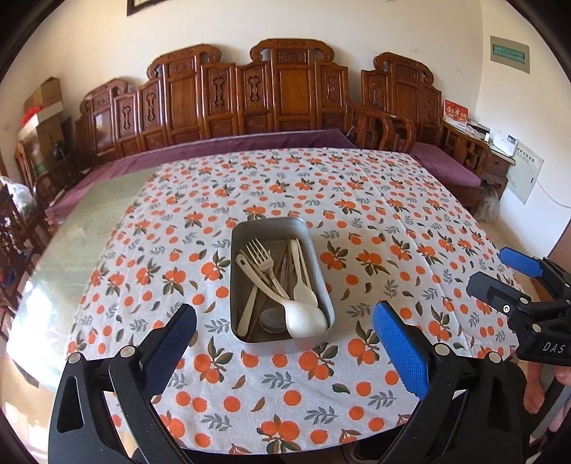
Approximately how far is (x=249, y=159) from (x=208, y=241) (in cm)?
38.2

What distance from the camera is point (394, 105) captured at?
1162 mm

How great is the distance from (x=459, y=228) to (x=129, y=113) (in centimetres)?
187.9

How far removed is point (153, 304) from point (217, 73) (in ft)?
4.493

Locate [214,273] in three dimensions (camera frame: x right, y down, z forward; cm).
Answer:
(-11.9, 5.2, 35.3)

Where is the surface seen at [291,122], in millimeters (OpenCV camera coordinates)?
(36, -754, 1228)

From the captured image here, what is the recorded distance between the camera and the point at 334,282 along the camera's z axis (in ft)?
1.120

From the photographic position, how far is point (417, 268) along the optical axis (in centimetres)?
35.5

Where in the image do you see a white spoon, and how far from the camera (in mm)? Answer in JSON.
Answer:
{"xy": [303, 317], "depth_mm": 259}

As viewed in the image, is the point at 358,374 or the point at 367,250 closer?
the point at 358,374

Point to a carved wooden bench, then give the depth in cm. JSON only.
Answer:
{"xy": [285, 96], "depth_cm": 113.8}

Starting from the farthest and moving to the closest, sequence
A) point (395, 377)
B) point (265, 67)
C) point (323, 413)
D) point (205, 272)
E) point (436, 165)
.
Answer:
point (265, 67)
point (436, 165)
point (205, 272)
point (395, 377)
point (323, 413)

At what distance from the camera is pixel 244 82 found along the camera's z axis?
107.3 centimetres

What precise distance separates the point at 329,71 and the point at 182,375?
61.42 inches

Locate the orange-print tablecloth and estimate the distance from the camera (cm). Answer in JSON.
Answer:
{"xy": [374, 221], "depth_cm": 44.9}

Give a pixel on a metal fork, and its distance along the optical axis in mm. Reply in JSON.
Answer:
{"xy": [262, 257], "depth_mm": 357}

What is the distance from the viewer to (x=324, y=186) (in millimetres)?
549

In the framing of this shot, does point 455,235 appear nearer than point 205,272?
No

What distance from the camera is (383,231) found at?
427mm

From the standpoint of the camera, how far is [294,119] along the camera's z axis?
48.04 inches

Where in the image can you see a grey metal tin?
(235, 271)

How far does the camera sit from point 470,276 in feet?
1.090
